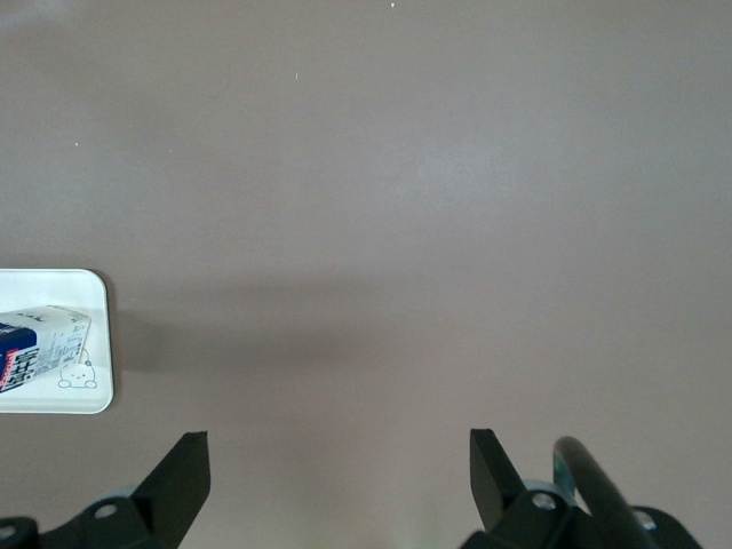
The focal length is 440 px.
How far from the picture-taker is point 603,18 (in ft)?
1.89

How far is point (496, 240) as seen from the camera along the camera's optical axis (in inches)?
24.43

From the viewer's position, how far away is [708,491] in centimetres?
66.1

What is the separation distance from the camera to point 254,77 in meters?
0.60

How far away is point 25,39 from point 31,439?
1.934 ft

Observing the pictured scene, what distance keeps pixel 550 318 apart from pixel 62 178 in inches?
28.66

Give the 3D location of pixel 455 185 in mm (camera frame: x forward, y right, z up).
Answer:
(612, 120, 125)

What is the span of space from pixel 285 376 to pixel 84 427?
33.0 centimetres

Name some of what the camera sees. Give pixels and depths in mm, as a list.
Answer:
- milk (40, 343): 553 mm
- tray (57, 286): 645 mm

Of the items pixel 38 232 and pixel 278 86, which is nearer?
pixel 278 86

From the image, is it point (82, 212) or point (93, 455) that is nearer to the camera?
point (82, 212)

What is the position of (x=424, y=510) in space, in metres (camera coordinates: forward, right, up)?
(0.681, 0.087, -0.363)

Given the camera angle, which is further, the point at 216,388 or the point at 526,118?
the point at 216,388

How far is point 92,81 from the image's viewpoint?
609 mm

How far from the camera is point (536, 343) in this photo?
63.8 cm

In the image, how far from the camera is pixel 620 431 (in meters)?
0.65

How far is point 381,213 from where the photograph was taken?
2.036 feet

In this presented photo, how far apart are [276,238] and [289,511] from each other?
0.43m
